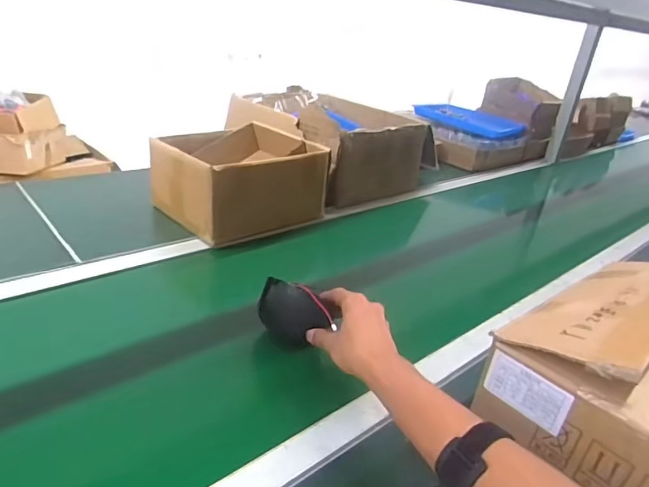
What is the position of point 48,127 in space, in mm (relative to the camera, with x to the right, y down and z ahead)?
(-1027, -433, 1798)

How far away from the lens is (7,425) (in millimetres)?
724

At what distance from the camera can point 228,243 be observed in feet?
2.870

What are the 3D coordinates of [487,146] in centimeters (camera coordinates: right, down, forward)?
(48.0, -28.7, 142.6)

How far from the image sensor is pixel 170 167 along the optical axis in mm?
863

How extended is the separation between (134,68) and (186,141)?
60.32 inches

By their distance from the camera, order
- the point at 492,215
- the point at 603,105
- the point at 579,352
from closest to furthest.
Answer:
the point at 579,352 < the point at 492,215 < the point at 603,105

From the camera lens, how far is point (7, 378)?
2.553ft

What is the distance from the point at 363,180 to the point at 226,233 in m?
0.380

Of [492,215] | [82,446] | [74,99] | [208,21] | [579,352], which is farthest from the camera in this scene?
[208,21]

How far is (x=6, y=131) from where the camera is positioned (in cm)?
164.3

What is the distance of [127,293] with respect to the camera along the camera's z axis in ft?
2.860

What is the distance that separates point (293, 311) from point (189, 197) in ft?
1.181

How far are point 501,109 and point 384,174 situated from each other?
2.536ft

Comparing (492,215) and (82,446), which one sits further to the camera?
(492,215)

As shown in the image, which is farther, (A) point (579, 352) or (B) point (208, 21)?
(B) point (208, 21)

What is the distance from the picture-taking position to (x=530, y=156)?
1.667 metres

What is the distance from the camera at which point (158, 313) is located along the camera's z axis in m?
0.895

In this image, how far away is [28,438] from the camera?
2.418ft

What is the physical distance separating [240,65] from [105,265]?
195.8 cm

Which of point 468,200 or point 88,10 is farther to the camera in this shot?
point 88,10

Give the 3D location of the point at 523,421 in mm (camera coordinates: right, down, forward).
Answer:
(199, 179, 484)

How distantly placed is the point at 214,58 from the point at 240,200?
178.1cm
